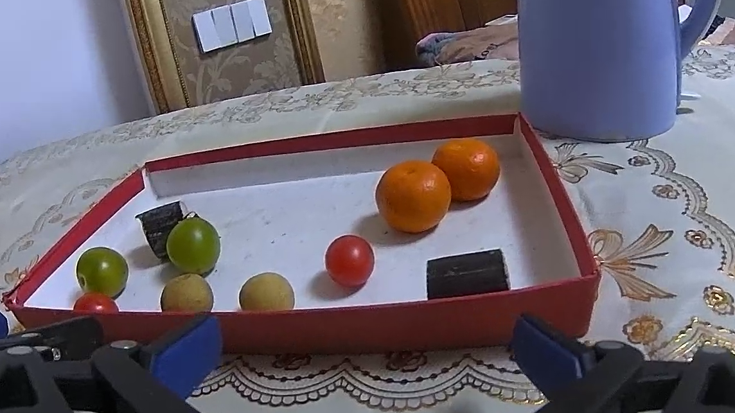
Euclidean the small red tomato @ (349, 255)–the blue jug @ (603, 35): 26 cm
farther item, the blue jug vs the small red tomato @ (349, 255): the blue jug
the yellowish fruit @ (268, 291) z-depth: 22 cm
